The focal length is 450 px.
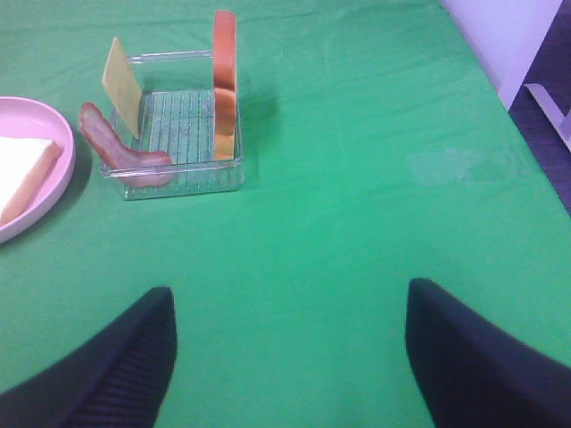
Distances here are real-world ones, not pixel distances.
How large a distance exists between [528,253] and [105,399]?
41.5cm

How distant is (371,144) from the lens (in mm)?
497

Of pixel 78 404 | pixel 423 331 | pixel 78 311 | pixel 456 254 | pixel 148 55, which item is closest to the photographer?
pixel 78 404

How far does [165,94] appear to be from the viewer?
55.6cm

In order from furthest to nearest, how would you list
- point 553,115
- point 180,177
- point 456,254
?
1. point 553,115
2. point 180,177
3. point 456,254

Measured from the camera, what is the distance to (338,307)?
0.377 m

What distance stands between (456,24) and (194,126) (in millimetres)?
411

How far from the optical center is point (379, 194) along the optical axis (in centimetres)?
45.2

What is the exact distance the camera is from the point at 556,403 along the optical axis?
0.064m

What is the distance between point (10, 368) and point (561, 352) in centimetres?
42.8

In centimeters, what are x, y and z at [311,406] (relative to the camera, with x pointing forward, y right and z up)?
(33.0, 1.9, -15.3)

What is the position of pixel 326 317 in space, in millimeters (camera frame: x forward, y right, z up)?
(371, 34, -99)

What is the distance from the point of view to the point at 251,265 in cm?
40.3

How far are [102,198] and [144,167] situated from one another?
6.5 cm

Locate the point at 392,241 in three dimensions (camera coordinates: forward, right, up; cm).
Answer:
(41.7, 10.0, -4.0)

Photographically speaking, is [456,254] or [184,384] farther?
[456,254]

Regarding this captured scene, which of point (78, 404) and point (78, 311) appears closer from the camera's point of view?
point (78, 404)

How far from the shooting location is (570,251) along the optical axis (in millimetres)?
408

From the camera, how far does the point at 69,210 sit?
1.456 ft

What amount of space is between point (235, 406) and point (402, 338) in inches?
5.52

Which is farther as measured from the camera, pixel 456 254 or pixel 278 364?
pixel 456 254

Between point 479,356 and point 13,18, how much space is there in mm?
783

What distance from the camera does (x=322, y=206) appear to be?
1.456 feet
